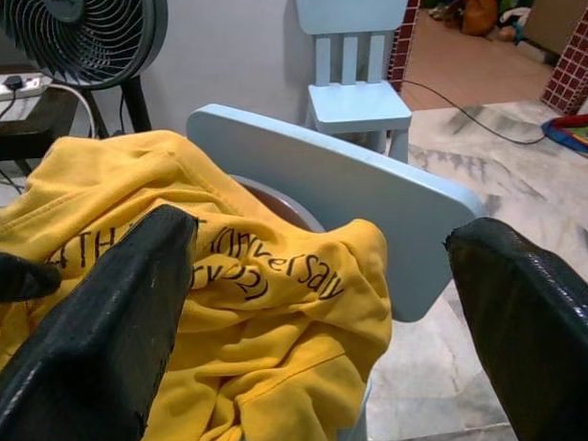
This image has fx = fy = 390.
| shallower of the surface at [100, 269] and the surface at [249, 306] | the surface at [100, 269] |
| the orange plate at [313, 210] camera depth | orange plate not visible |
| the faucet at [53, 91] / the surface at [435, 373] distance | not in view |
| shirt position in the image | [262, 278] |
